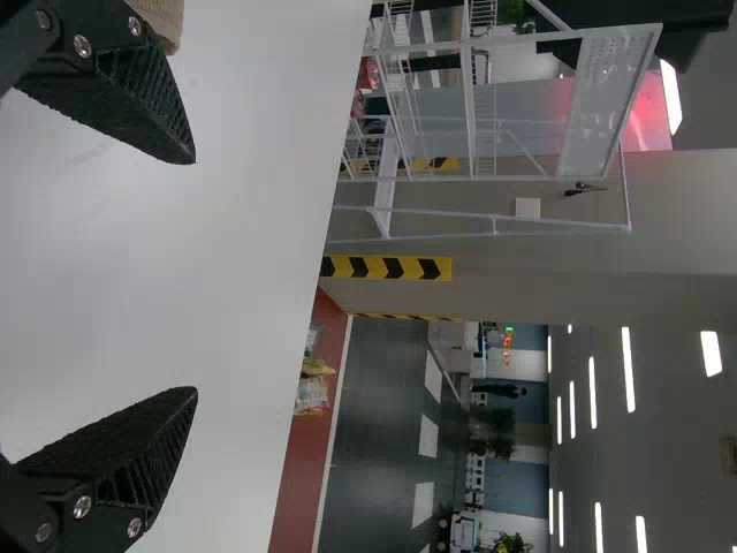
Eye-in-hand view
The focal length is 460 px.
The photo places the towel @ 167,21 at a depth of 0.25 m.
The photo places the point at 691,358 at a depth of 4.06 m.
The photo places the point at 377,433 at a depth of 4.20 m.
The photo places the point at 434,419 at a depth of 7.55 m.
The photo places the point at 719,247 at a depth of 1.99 m.
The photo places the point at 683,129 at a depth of 4.11 m.
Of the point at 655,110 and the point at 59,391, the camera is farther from the point at 655,110.
